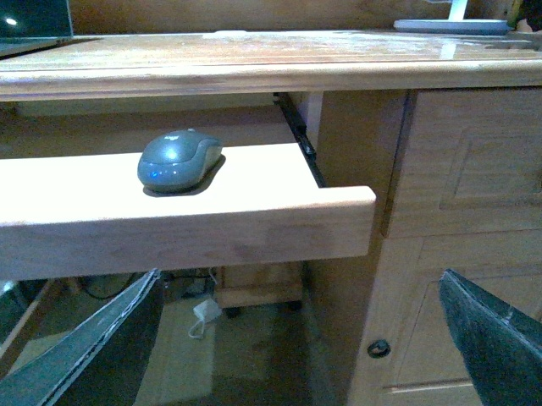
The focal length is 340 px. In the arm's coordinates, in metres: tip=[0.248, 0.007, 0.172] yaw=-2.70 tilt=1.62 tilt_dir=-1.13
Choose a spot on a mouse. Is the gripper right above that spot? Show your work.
Mouse: pixel (179, 160)
Where the gripper would land: (296, 405)
Gap right in the picture ~ -0.076 m
Gap up in the picture ~ 0.157 m
Picture right, in the arm's axes = (cos(yaw), sin(yaw)) = (cos(-2.70), sin(-2.70)) = (-0.904, -0.427)
Picture up, in the arm's axes = (-sin(yaw), cos(yaw)) = (0.427, -0.904)
Move = gap right * picture right + gap up * picture up = -0.076 * (-0.904, -0.427) + 0.157 * (0.427, -0.904) = (0.136, -0.109) m
New position = tip + move = (0.248, 0.007) + (0.136, -0.109) = (0.384, -0.102) m
Distance to move = sqrt(0.136**2 + (-0.109)**2) = 0.174 m
Lined up (within 0.02 m)? 0.174 >= 0.02, so no
